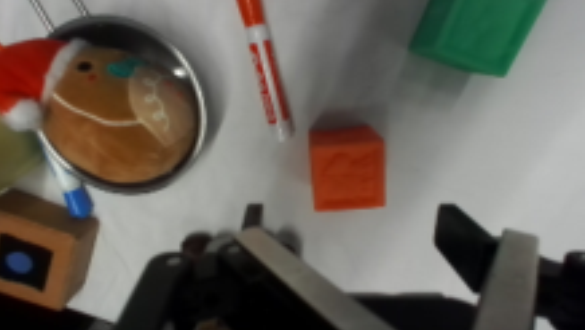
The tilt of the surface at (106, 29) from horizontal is 45°.
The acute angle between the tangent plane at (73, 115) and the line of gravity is 85°.
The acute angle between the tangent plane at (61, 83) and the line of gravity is 62°.
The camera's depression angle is 71°.
